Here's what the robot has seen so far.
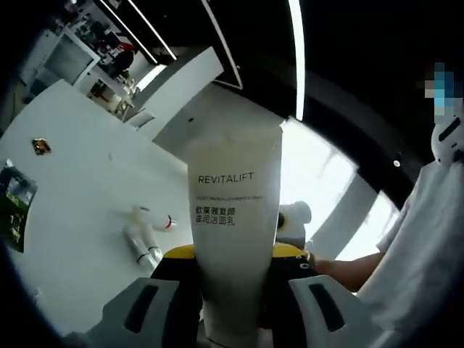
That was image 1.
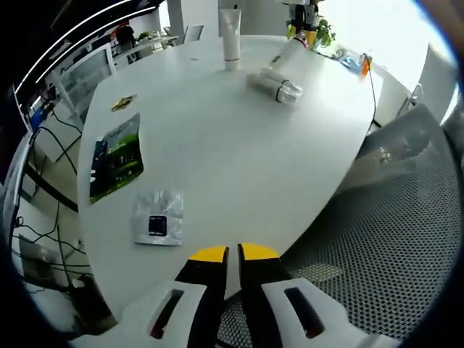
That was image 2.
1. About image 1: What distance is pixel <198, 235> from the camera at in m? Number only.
0.08
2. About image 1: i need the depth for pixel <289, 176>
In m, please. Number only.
2.55
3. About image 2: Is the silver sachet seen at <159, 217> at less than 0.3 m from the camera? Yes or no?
Yes.
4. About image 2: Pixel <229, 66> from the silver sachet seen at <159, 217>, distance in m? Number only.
0.39
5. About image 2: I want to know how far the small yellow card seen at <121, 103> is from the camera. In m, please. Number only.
0.29
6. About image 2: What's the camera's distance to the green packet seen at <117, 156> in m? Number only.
0.19
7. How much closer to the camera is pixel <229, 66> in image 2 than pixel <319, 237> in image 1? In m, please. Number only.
1.77
